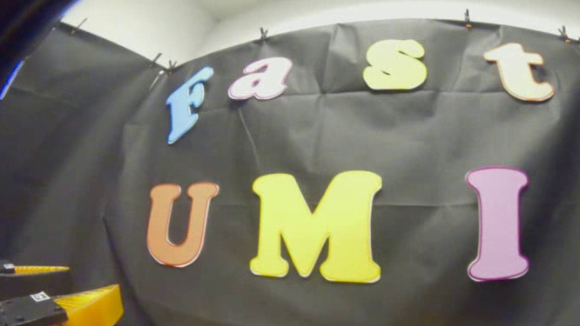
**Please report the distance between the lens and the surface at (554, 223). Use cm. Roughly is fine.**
About 45 cm from the camera.

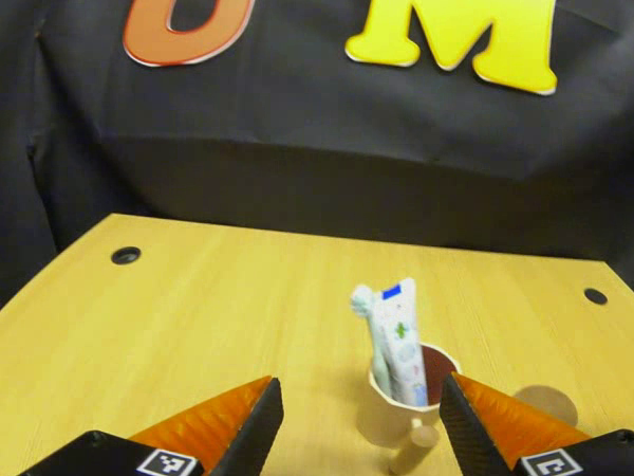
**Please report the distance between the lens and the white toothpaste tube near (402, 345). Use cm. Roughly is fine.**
About 20 cm from the camera.

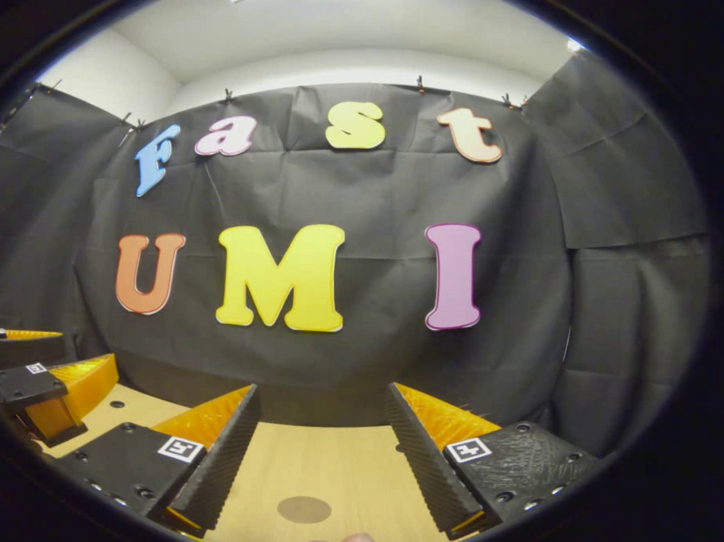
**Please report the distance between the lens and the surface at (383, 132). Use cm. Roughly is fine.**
About 73 cm from the camera.

